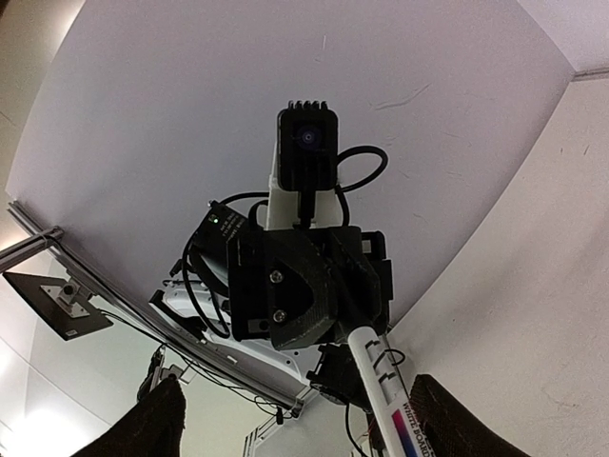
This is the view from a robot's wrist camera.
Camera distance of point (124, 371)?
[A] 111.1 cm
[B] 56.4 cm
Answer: A
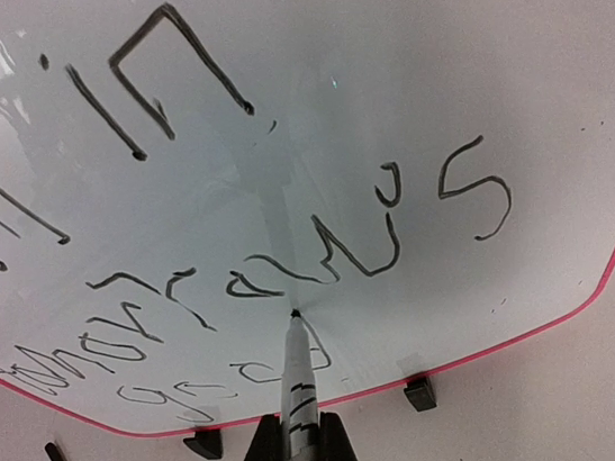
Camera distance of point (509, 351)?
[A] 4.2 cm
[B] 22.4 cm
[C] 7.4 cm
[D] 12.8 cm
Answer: B
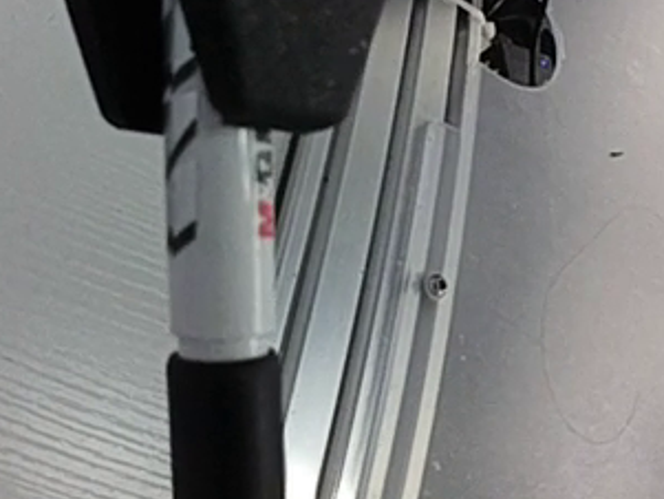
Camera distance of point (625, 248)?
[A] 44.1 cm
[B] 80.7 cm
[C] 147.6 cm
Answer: A
